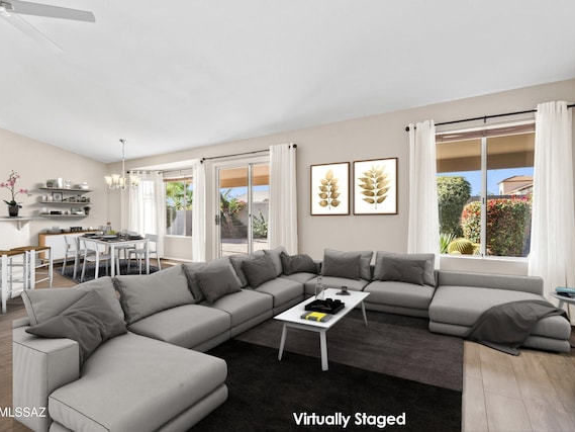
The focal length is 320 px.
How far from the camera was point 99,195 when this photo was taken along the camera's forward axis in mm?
8961

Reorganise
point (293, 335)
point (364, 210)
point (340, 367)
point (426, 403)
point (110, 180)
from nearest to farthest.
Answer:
point (426, 403) → point (340, 367) → point (293, 335) → point (364, 210) → point (110, 180)

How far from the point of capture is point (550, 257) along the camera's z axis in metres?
3.77

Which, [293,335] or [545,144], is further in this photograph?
[545,144]

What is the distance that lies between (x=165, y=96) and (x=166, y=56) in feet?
3.78

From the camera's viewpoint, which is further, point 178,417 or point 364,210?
point 364,210

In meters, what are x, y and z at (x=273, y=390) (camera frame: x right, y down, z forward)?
(-0.10, 1.22, 2.22)

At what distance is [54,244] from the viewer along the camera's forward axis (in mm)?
7514

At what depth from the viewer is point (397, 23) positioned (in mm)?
3017

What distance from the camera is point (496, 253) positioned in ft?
14.3

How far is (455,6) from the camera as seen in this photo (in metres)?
2.79

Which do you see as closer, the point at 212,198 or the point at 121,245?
the point at 121,245

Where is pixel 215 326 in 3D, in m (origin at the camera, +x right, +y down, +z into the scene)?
(-0.64, 0.97, 2.77)

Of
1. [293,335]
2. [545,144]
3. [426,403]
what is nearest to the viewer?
[426,403]

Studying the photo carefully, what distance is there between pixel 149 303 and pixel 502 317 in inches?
127

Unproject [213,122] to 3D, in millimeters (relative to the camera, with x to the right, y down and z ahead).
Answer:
(-1347, -1691, 5706)

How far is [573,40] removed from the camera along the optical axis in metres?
3.17

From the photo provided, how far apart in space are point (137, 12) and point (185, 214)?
18.9 ft

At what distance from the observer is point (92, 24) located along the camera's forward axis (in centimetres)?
334

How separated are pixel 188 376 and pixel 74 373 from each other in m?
0.64

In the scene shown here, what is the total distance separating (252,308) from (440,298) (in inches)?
79.5

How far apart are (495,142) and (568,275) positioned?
1.86 metres

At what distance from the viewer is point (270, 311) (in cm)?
361
